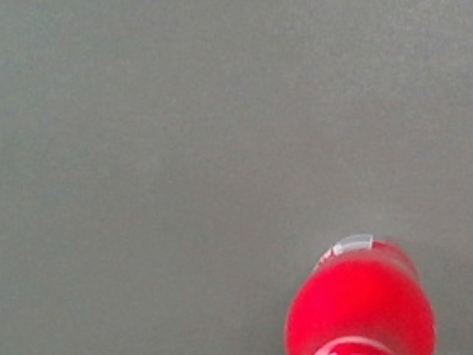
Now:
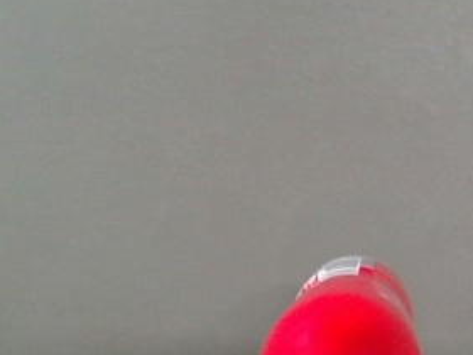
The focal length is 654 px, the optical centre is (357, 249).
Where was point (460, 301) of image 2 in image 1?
[407, 190]
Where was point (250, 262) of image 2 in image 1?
[133, 176]
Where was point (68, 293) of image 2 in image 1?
out of view
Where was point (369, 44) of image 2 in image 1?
out of view
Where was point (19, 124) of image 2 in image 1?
out of view
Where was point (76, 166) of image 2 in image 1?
out of view
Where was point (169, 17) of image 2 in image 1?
out of view
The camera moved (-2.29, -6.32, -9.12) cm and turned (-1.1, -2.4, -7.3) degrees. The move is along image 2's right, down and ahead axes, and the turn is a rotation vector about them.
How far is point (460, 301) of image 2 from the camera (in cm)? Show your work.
Same point in image 1: (407, 190)
Lens distortion: small
Without the rotation = (407, 190) rotated by (1.1, 2.4, 7.3) degrees = (443, 186)
Parallax in y = 186 - 301 = -115 px
Pixels from centre = 186 - 249 = -63 px
Depth = (focal length · move down - pixels from centre · move ahead) / parallax = (654 · (-6.32) - (-63) · (-9.12)) / (-115) = (-4133.28 - 574.56) / (-115) = -4707.84 / (-115) = 40.9 cm
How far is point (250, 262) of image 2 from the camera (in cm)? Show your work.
Same point in image 1: (133, 176)
Lens distortion: small
Without the rotation = (133, 176) rotated by (1.1, 2.4, 7.3) degrees = (174, 138)
Parallax in y = 138 - 262 = -124 px
Pixels from centre = 138 - 249 = -111 px
Depth = (focal length · move down - pixels from centre · move ahead) / parallax = (654 · (-6.32) - (-111) · (-9.12)) / (-124) = (-4133.28 - 1012.32) / (-124) = -5145.6 / (-124) = 41.5 cm
